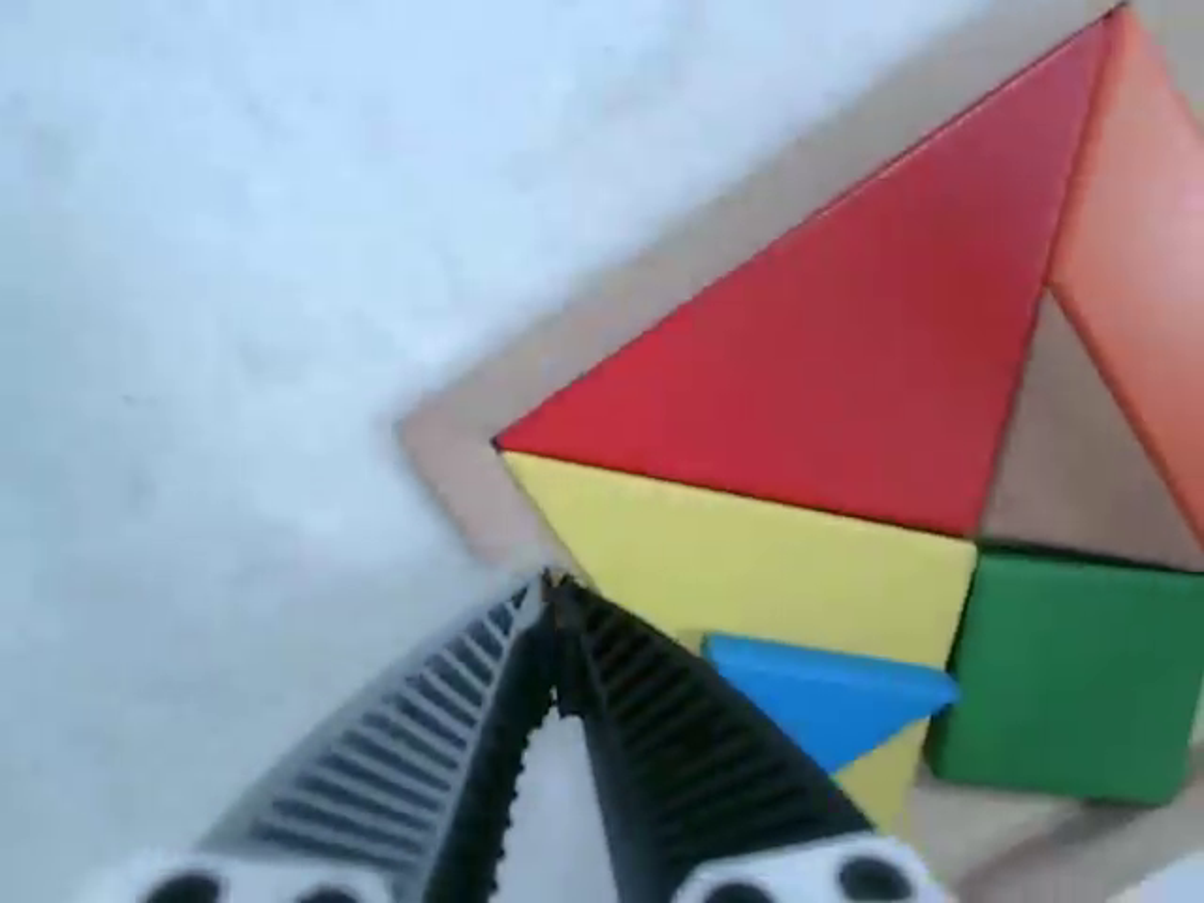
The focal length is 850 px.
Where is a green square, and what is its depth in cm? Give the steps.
Position in the image: (1075, 670)
Opposite edges: (1053, 792), (1087, 555)
Apparent size = √((1087 − 1053)² + (792 − 555)²) = 239 px
Real size ≈ 3.4 cm
Depth = focal length × real size / apparent size = 850 × 3.4 / 239 = 12.1 cm
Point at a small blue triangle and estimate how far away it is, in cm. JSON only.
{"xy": [828, 685], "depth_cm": 11.5}
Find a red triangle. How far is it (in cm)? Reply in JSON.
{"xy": [828, 358], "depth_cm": 10.9}
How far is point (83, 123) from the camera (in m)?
0.108
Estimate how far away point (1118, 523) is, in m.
0.113
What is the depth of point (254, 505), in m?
0.119
